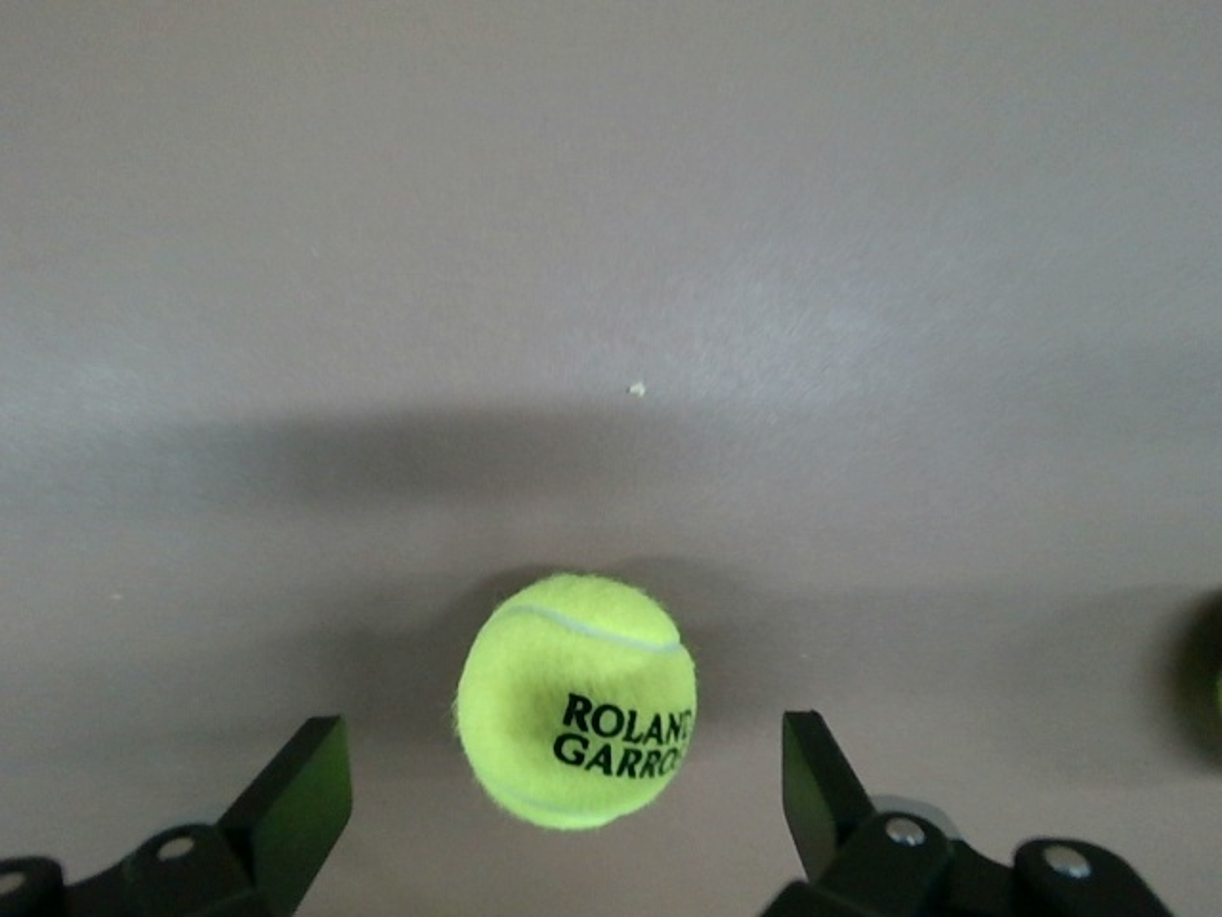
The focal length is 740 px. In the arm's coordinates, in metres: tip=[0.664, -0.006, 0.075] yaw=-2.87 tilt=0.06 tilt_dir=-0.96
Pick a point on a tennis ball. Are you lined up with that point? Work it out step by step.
Tennis ball: pixel (575, 707)
Where the gripper would land: (572, 697)
Offset right in the picture ≈ 0.001 m
Offset up in the picture ≈ -0.002 m
Picture right, in the arm's axes = (cos(yaw), sin(yaw)) = (cos(-2.87), sin(-2.87)) = (-0.963, -0.268)
Picture up, in the arm's axes = (-sin(yaw), cos(yaw)) = (0.268, -0.963)
Move = offset right × picture right + offset up × picture up = 0.001 × (-0.963, -0.268) + (-0.002) × (0.268, -0.963) = (-0.001, 0.002) m
Target = tip + move = (0.664, -0.006) + (-0.001, 0.002) = (0.663, -0.004) m
Distance to move = √((-0.001)² + 0.002²) = 0.002 m
Lined up (within 0.02 m)? 0.002 < 0.02, so yes
